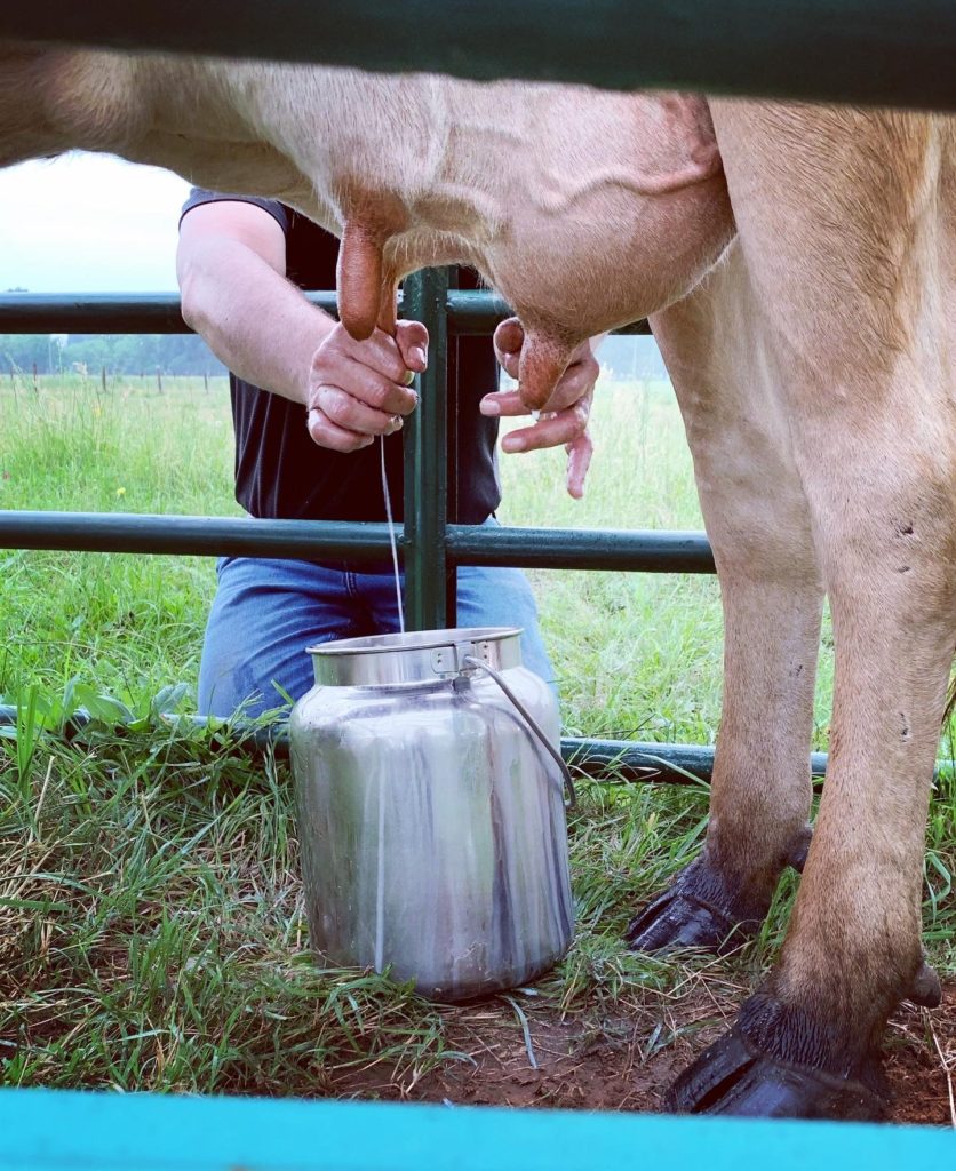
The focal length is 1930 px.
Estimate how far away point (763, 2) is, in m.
1.065
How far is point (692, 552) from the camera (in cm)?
215.3
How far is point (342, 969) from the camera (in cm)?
184.2
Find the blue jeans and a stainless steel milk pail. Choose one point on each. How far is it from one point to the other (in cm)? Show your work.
Blue jeans: at (323, 615), depth ≈ 246.0 cm
Stainless steel milk pail: at (433, 811), depth ≈ 180.8 cm
Gap across the image ≈ 23.3 cm
Depth gap = 246.0 - 180.8 = 65.2 cm
Total distance = √(gap across the image² + depth gap²) = √(23.3² + 65.2²) = 69.2 cm
